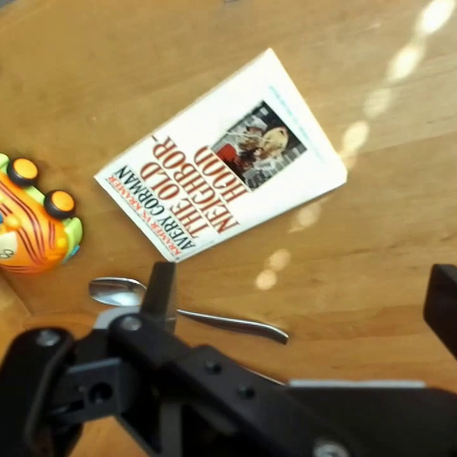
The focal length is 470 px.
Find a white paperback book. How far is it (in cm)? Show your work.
Position in the image: (240, 159)
Edge pixels: (182, 111), (260, 223)
Apparent size = √((260 − 182)² + (223 − 111)²) = 136 px
Physical size ≈ 10.8 cm
Depth = focal length × physical size / apparent size = 470 × 10.8 / 136 = 37.3 cm
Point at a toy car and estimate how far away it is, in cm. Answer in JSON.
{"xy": [26, 226], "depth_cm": 41.2}
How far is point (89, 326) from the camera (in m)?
0.524
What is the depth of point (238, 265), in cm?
42.9
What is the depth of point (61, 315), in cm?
54.9
